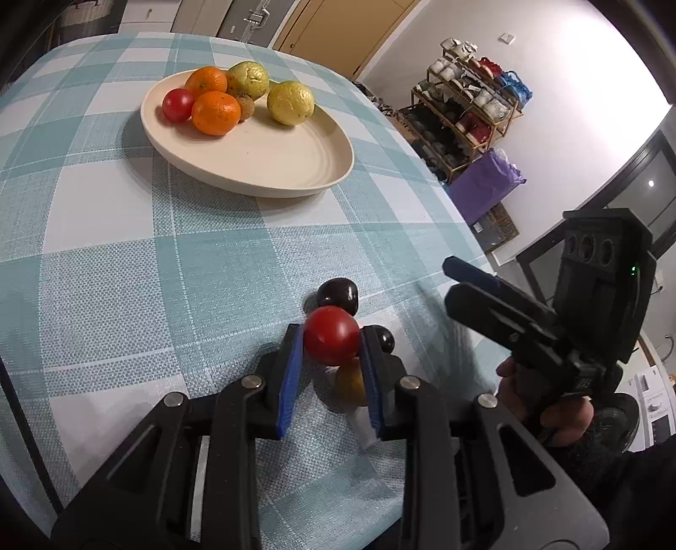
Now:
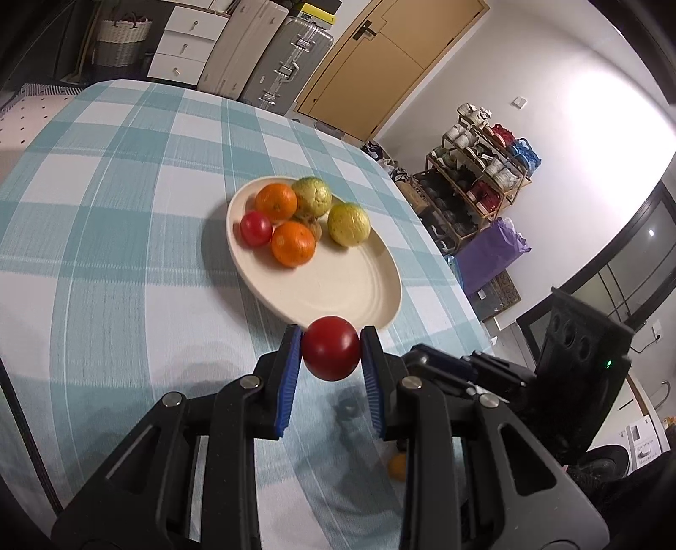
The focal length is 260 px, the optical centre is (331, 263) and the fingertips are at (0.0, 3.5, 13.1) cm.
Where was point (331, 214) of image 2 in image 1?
[269, 94]
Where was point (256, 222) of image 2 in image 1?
[177, 99]
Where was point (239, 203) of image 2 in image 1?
[163, 90]
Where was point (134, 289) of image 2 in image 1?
[53, 172]
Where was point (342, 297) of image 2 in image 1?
[282, 166]
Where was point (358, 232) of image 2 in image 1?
[298, 103]
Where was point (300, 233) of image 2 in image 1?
[221, 98]
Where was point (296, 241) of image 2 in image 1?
[217, 105]
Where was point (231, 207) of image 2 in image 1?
[150, 91]
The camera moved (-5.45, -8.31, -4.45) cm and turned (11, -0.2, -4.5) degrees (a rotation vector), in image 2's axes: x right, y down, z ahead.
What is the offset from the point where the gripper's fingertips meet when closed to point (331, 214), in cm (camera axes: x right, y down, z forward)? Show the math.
In image 1: (269, 94)
Lens distortion: too large to triangulate
Estimated depth ≈ 31.8 cm
Right of the camera = (x - centre x) × depth / focal length = (331 - 331) × 31.8 / 260 = 0.0 cm
Down from the camera = (y - centre y) × depth / focal length = (214 - 263) × 31.8 / 260 = -6.0 cm
Offset = (right, down, depth) - fingertips = (0.0, -6.0, 31.8) - (0.0, 3.5, 13.1) = (0.0, -9.5, 18.7) cm
Between the fingers? no
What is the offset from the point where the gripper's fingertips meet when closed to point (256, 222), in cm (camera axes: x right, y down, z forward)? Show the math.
In image 1: (177, 99)
Lens distortion: too large to triangulate
Estimated depth ≈ 23.4 cm
Right of the camera ≈ -6.9 cm
Down from the camera ≈ -3.8 cm
Offset = (right, down, depth) - fingertips = (-6.9, -3.8, 23.4) - (0.0, 3.5, 13.1) = (-6.9, -7.3, 10.3) cm
Between the fingers? no
